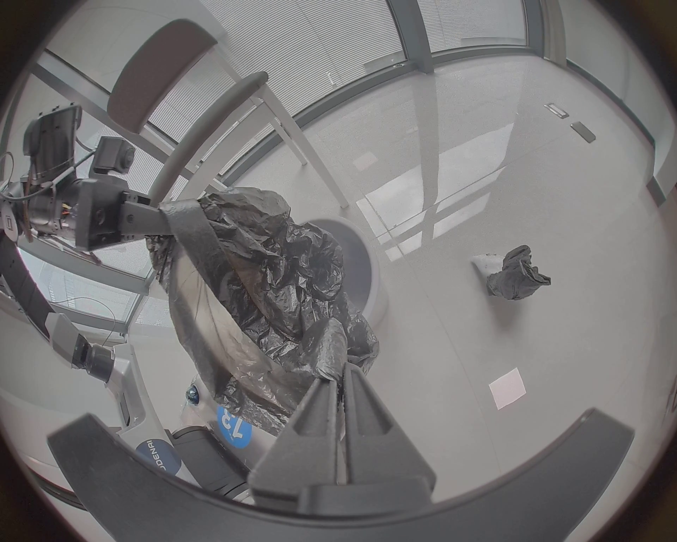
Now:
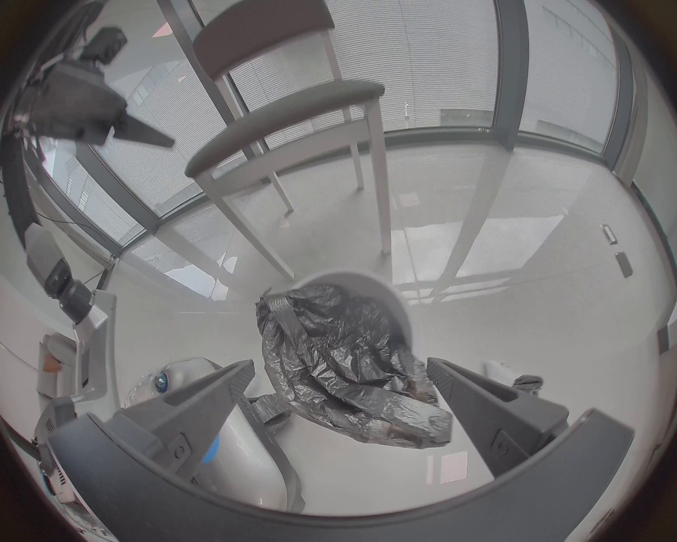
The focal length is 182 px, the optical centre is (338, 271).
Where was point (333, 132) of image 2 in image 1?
[243, 126]
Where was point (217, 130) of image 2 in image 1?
[157, 171]
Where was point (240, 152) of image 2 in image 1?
[180, 178]
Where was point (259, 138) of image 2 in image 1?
[190, 159]
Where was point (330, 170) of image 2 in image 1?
[274, 161]
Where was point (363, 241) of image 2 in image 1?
[323, 207]
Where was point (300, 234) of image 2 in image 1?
hidden
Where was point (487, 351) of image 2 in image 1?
[470, 251]
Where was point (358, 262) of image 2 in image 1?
hidden
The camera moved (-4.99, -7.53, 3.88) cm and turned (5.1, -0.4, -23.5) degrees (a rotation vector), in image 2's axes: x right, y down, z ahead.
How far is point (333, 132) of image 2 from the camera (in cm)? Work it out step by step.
Match in image 1: (243, 126)
Lens distortion: too large to triangulate
Estimated depth ≈ 25.8 cm
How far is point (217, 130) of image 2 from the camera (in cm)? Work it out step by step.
Match in image 1: (157, 171)
Lens distortion: too large to triangulate
Estimated depth ≈ 78.1 cm
